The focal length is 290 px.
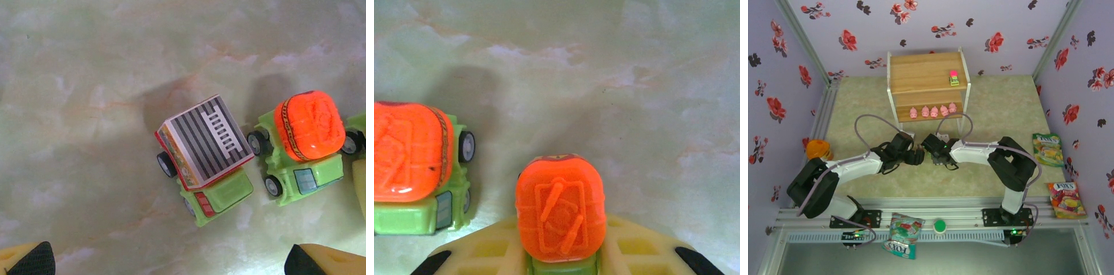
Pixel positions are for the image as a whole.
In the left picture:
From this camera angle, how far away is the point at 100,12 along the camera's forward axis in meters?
0.151

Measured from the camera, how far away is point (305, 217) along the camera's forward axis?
153mm

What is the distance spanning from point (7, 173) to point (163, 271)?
3.32 inches

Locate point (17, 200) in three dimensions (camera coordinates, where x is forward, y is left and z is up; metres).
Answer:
(0.123, 0.074, -0.028)

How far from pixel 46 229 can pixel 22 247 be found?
4.4cm

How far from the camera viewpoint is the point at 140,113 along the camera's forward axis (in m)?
0.144

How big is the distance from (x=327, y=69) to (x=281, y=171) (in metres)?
0.079

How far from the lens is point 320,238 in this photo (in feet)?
0.501

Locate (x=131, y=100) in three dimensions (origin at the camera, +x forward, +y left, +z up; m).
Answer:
(0.145, 0.026, 0.019)

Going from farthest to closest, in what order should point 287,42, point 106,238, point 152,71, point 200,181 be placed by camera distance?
1. point 287,42
2. point 152,71
3. point 106,238
4. point 200,181

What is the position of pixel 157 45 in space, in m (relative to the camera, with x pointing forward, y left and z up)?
(0.154, 0.013, 0.049)

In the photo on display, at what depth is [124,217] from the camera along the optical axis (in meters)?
0.132

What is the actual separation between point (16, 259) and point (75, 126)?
74 mm

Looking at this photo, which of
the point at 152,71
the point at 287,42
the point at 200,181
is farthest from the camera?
the point at 287,42

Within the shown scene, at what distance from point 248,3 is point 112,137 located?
11.2cm

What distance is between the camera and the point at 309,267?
0.081 meters

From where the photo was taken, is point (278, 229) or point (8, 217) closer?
point (8, 217)

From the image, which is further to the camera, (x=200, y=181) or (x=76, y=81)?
(x=76, y=81)

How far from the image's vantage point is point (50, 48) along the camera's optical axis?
141 mm

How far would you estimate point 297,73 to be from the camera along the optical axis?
170mm

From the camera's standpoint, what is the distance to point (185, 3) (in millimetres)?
163

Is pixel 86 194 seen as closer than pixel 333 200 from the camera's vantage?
Yes

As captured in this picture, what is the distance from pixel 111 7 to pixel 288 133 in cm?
11.0
